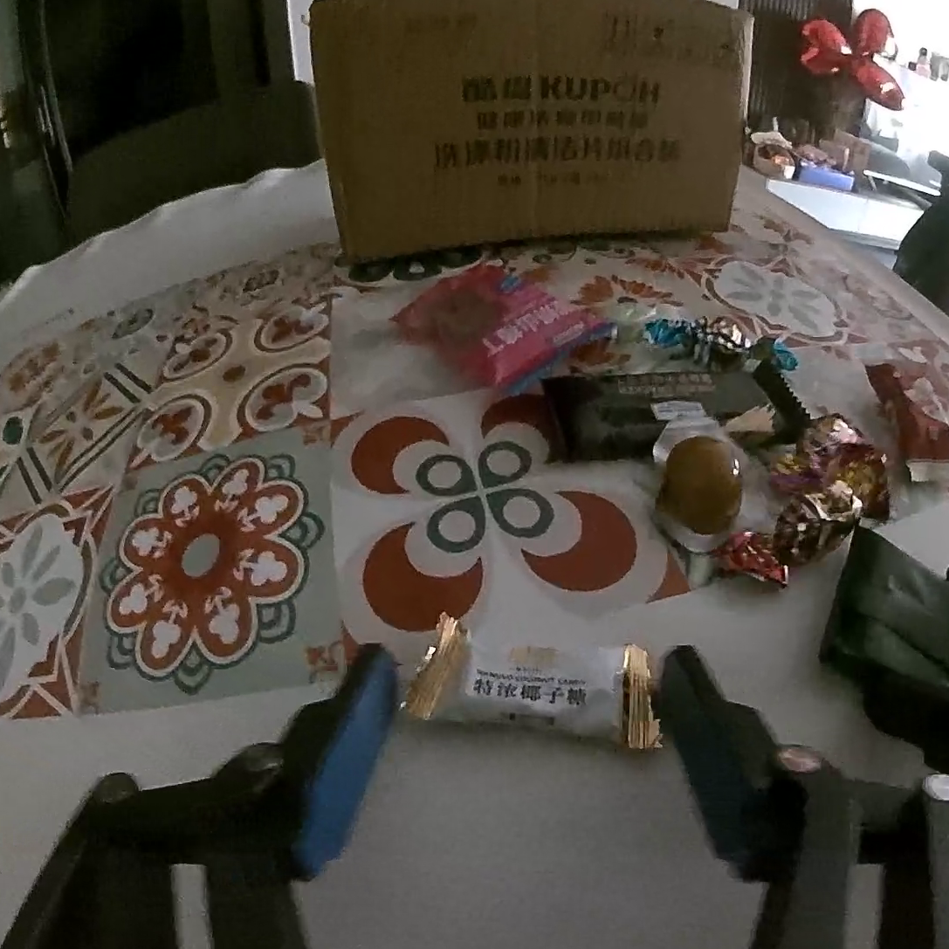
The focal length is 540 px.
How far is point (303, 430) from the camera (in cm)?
17.8
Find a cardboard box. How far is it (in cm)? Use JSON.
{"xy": [521, 107], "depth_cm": 20.3}
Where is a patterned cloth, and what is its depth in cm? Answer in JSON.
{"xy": [220, 486], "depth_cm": 16.2}
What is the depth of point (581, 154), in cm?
22.9
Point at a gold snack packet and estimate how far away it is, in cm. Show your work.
Location: (594, 691)
Endpoints: (422, 665), (651, 698)
Size in pixels = √((651 − 422)² + (698 − 665)²) = 231 px
True size ≈ 5.2 cm
Distance = focal length × true size ÷ size in pixels = 540 × 5.2 ÷ 231 = 12.2 cm
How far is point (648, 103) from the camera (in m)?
0.21
